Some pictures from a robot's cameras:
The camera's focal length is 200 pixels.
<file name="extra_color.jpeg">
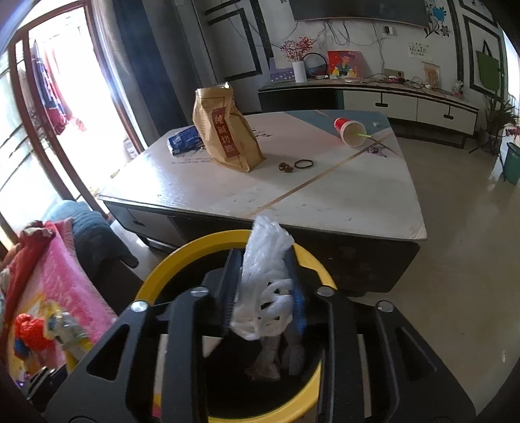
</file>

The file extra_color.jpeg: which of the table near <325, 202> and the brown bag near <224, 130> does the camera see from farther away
The brown bag
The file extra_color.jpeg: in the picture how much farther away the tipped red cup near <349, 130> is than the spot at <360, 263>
12.8 cm
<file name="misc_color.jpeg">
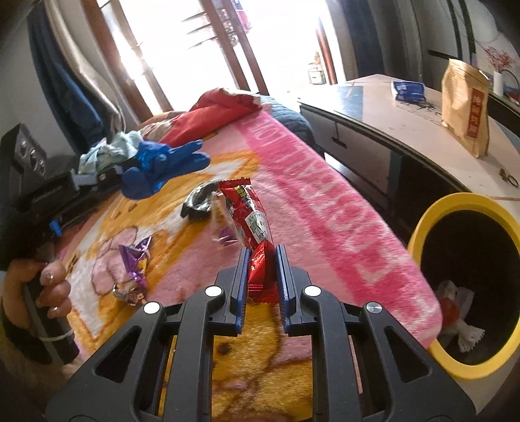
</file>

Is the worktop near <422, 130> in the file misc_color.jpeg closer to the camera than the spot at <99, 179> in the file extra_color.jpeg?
Yes
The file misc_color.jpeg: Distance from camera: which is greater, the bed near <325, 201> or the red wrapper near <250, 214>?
The bed
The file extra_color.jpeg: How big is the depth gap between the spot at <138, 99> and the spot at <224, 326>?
120.9 cm
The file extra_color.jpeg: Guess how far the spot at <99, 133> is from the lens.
178.2 cm
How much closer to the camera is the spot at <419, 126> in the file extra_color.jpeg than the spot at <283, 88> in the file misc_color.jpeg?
126.5 cm
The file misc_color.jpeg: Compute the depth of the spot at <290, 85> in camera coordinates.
245.4 cm
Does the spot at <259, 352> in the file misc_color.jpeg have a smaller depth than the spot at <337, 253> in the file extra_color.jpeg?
Yes
